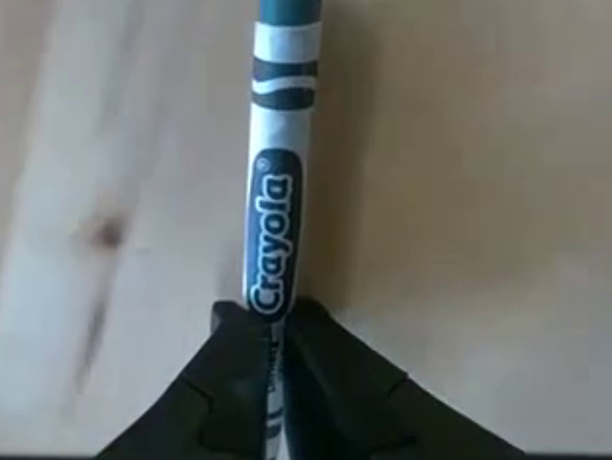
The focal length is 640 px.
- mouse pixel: Not in frame
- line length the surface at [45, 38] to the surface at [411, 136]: 5.6 cm
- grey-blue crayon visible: Yes
